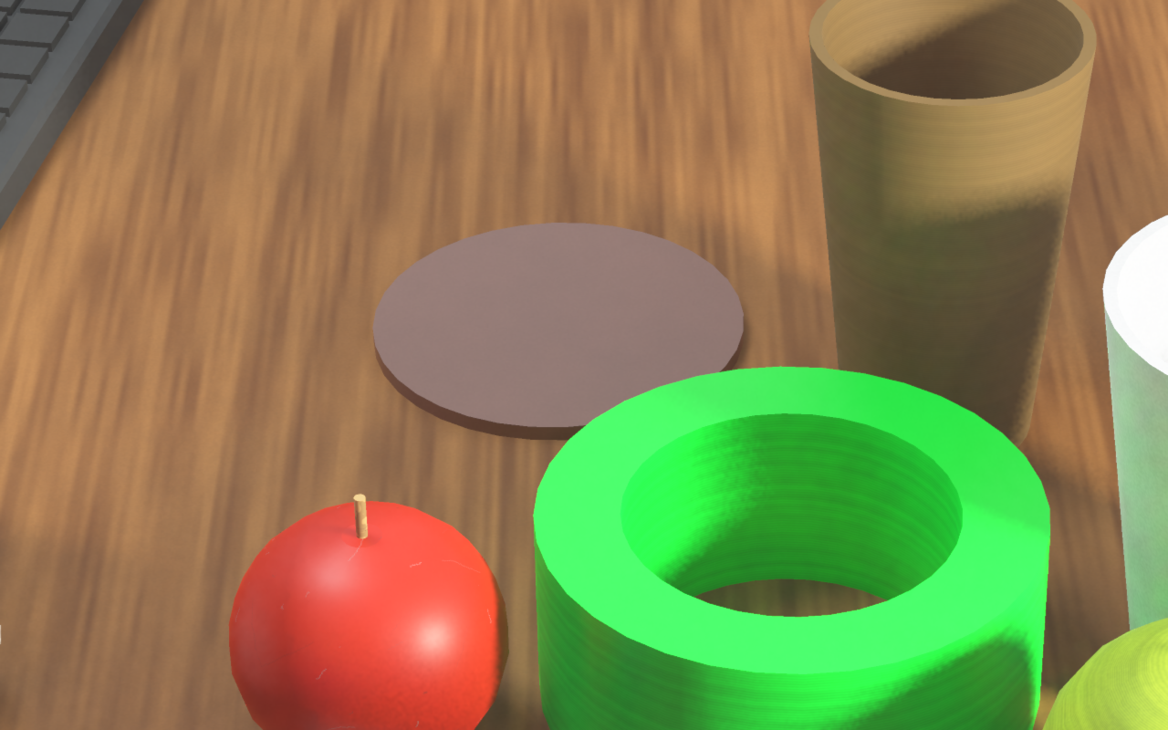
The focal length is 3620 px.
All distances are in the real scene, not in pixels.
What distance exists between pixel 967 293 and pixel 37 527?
233 mm

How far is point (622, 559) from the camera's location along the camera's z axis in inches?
31.09

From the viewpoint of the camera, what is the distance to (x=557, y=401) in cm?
91.8

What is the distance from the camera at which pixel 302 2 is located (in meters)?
1.105

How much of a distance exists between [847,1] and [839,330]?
82 millimetres

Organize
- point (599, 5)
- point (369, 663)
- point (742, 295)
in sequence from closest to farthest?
point (369, 663) → point (742, 295) → point (599, 5)

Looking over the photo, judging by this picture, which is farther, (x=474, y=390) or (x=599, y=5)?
(x=599, y=5)

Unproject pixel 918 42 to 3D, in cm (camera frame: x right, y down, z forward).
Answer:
(8.2, -7.9, 88.8)

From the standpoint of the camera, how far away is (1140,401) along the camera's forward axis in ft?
2.498

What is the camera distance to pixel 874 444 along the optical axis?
0.832 meters

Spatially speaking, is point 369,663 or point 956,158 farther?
point 956,158

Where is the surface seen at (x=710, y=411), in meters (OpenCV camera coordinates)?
(0.029, 0.011, 0.836)

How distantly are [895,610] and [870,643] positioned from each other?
0.013 meters

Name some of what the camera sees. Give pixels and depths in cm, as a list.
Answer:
- cup [949,187]: 84.1 cm

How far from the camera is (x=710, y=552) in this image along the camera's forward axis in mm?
852

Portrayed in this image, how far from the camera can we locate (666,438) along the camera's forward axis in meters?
0.827

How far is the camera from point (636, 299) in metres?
0.956

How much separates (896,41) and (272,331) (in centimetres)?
18.7
